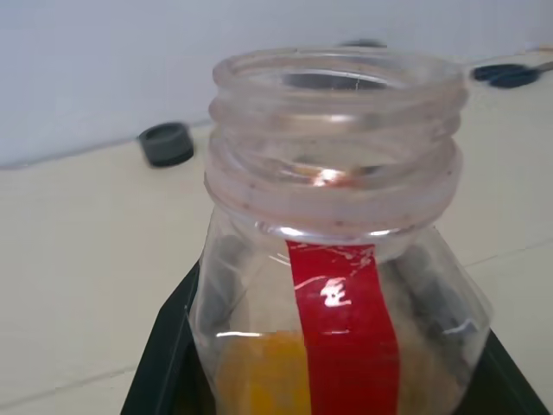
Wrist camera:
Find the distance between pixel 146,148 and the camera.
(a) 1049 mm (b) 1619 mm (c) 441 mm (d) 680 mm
c
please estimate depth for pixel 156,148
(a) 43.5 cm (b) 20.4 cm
a
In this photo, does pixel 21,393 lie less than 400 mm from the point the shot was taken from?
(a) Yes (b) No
a
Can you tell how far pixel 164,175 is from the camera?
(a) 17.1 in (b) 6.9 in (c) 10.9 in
a
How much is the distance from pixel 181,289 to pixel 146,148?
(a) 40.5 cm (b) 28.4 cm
a
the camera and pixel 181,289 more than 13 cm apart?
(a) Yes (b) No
b
